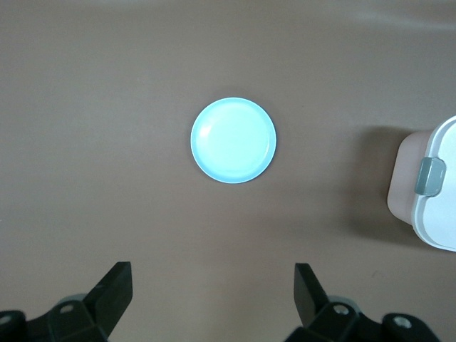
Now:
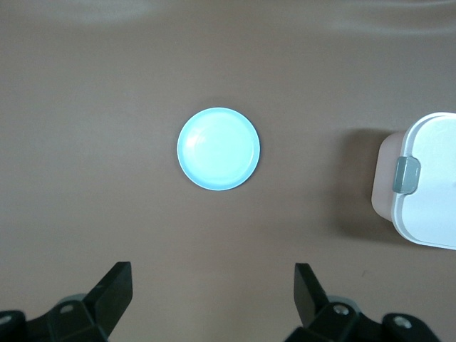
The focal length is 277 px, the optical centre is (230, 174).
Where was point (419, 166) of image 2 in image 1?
[444, 168]
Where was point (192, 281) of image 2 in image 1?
[199, 273]
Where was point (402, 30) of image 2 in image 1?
[432, 24]
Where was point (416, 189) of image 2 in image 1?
[440, 191]
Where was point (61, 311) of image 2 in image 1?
on the gripper
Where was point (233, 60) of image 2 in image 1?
[252, 49]
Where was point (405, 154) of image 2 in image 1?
[430, 155]
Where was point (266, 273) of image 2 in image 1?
[276, 270]
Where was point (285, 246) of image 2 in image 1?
[296, 242]
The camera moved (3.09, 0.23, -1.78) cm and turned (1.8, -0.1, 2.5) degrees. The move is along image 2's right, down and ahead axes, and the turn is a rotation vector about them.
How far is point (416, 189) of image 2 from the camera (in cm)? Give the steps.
Match in image 1: (440, 191)
Lens distortion: small
With the camera's turn undone = (440, 191) rotated by (-1.8, 0.1, -2.5) degrees = (442, 191)
Disparity in x = 442 - 416 = 26 px
Pixels from centre = 442 - 230 = 212 px
Depth = (focal length · move right - pixels from centre · move ahead) / disparity = (277 · 3.09 - 212 · (-1.78)) / 26 = (855.93 - (-377.36)) / 26 = 1233.29 / 26 = 47.4 cm
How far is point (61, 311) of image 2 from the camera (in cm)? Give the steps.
Match in image 1: it moves with the camera, so can't triangulate
Depth by eye ≈ 10.3 cm
